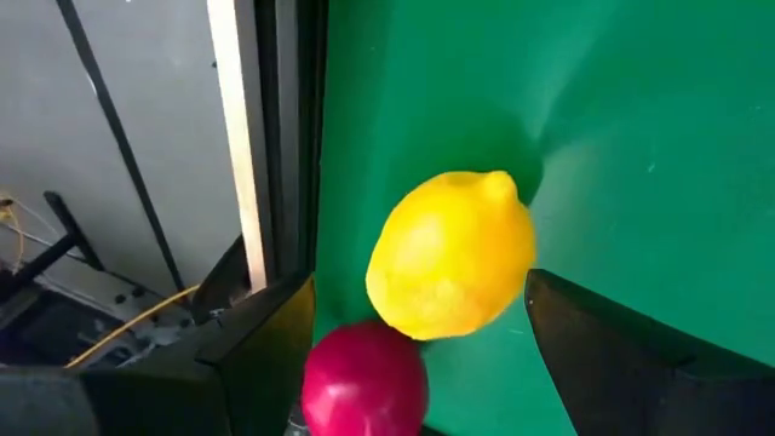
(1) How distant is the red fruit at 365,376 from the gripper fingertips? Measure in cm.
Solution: approximately 9.2 centimeters
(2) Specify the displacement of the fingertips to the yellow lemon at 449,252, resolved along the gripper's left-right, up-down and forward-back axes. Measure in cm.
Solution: right: 0.7 centimeters, up: 0.9 centimeters, forward: 0.5 centimeters
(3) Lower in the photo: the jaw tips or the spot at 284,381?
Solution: the spot at 284,381
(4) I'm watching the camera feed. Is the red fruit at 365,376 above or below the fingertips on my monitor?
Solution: below
